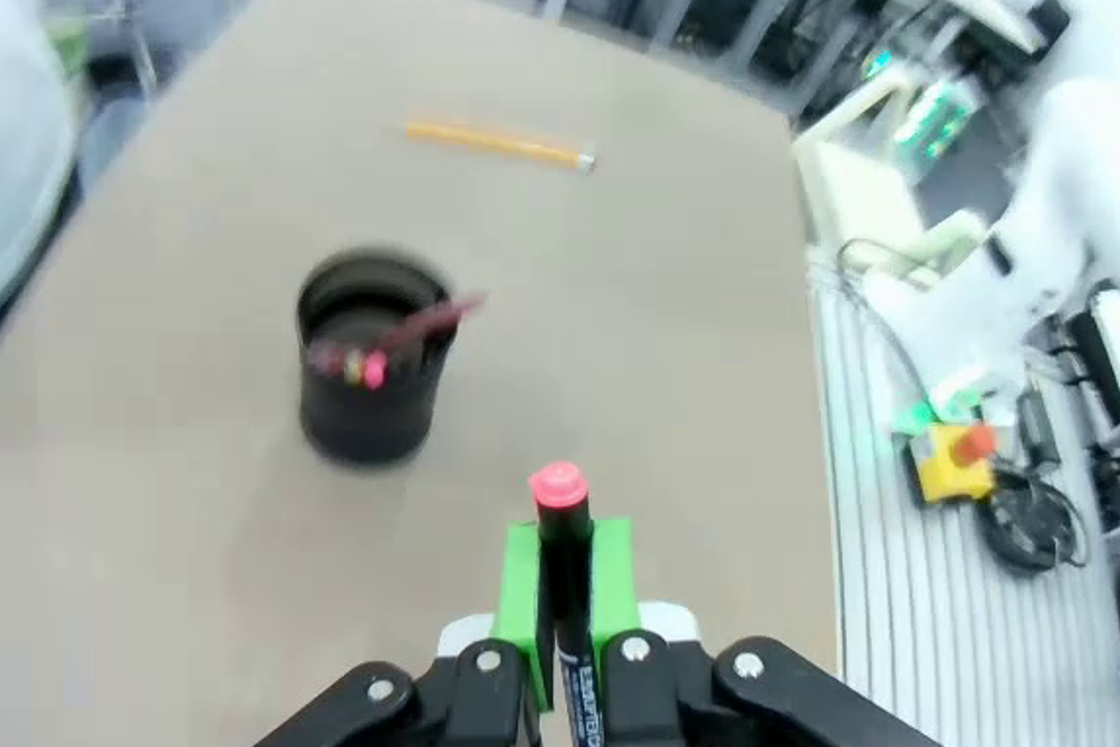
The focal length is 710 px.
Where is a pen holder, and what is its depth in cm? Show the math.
Position in the image: (360, 290)
Endpoints: (377, 249), (377, 462)
Span in pixels = 462 - 249 = 213 px
Physical span ≈ 12.2 cm
Depth = focal length · physical span / span in pixels = 710 · 12.2 / 213 = 40.7 cm
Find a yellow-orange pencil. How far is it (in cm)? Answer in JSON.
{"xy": [577, 159], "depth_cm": 61.0}
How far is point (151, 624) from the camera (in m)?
0.325
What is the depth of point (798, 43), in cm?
240.6
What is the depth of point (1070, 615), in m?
0.696
